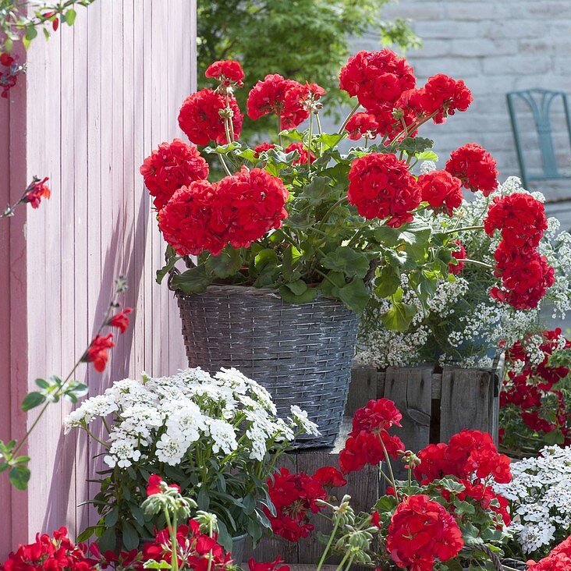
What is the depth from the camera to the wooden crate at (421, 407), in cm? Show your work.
Opposite edges: (345, 409), (498, 401)
True span across the view ≈ 34.5 cm
Span in pixels = √((498 - 345)² + (409 - 401)²) = 153 px
Focal length ≈ 2040 px
Distance from the camera = focal length × true span / span in pixels = 2040 × 34.5 / 153 = 460.0 cm
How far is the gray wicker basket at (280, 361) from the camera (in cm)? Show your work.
Opposite edges: (181, 333), (357, 333)
True span across the view ≈ 32.4 cm
Span in pixels = 357 - 181 = 176 px
Distance from the camera = focal length × true span / span in pixels = 2040 × 32.4 / 176 = 375.5 cm
